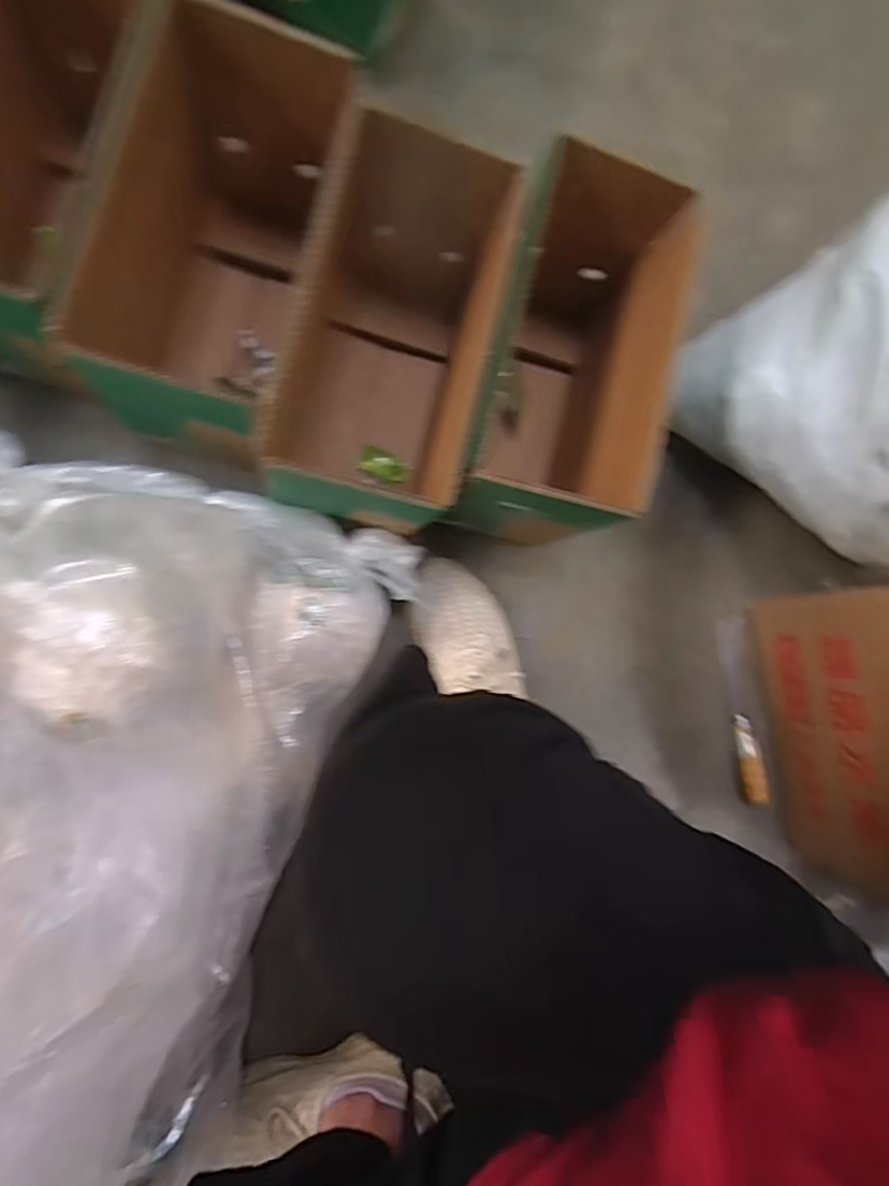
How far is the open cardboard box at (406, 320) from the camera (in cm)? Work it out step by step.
Opposite edges: (445, 135), (334, 516)
True size ~ 35.1 cm
Apparent size = sqrt((445 - 334)**2 + (516 - 135)**2) = 397 px
Focal length ~ 620 px
Distance = focal length * true size / apparent size = 620 * 35.1 / 397 = 54.8 cm
